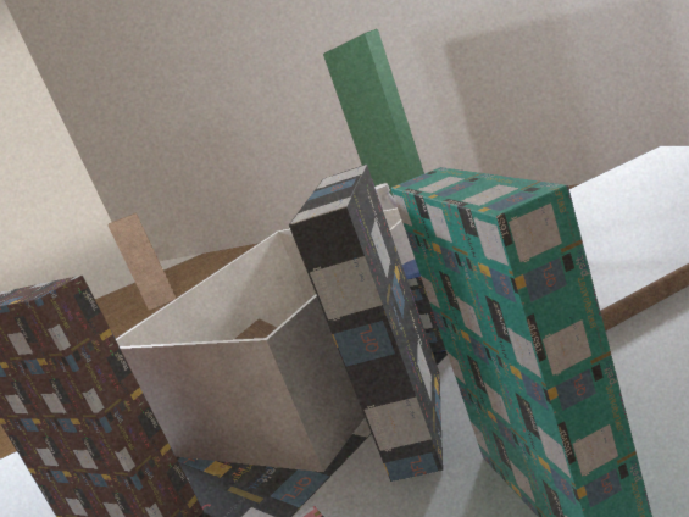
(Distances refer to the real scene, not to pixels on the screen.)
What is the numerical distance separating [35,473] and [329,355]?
37.1cm

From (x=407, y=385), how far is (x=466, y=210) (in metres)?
0.25

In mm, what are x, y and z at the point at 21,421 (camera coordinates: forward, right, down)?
(686, -357, 180)

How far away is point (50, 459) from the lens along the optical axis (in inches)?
27.26

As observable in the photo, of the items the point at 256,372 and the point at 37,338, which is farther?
the point at 256,372

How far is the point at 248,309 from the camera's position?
102.5 cm

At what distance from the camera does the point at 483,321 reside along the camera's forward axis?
0.45 meters

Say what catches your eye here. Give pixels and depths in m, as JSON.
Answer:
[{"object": "box", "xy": [529, 348], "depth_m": 0.384}]

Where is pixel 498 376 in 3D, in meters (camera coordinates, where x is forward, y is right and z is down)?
(0.464, 0.117, 0.090)

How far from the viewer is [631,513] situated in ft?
1.39

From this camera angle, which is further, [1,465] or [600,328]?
[1,465]

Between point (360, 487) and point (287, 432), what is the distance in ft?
0.34

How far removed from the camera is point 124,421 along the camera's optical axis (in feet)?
2.05

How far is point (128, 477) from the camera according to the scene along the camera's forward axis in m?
0.63

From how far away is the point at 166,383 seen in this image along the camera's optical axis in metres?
0.77

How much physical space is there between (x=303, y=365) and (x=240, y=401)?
3.58 inches

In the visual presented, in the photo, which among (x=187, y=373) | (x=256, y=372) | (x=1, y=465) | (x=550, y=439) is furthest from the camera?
(x=1, y=465)

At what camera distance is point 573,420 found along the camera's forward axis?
39.5cm
